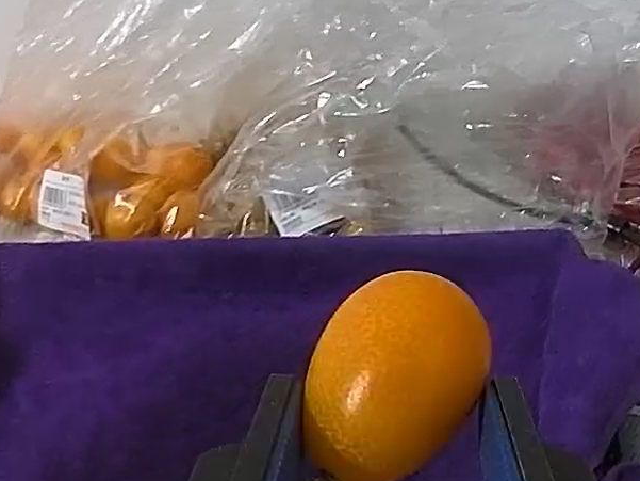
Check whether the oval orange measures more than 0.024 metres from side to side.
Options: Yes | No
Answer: Yes
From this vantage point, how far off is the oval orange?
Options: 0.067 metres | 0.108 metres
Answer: 0.108 metres
